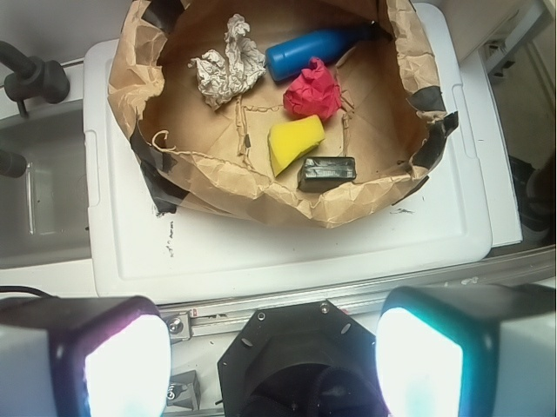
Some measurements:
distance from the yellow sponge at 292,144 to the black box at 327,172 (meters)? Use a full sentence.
A straight line from the yellow sponge at 292,144 to the black box at 327,172 would be 0.043 meters long.
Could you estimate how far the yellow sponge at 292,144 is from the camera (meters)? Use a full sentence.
Measured from the camera, the yellow sponge at 292,144 is 0.272 meters away.
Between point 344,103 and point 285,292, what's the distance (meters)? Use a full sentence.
The Euclidean distance from point 344,103 to point 285,292 measures 0.204 meters.
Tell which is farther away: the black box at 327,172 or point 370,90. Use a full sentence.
As for the black box at 327,172 and point 370,90, the farther away is point 370,90.
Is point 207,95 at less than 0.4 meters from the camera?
yes
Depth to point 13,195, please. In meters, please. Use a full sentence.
The scene depth at point 13,195 is 0.306 meters.
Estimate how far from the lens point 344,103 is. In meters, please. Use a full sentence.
From where the picture was taken, point 344,103 is about 0.299 meters away.
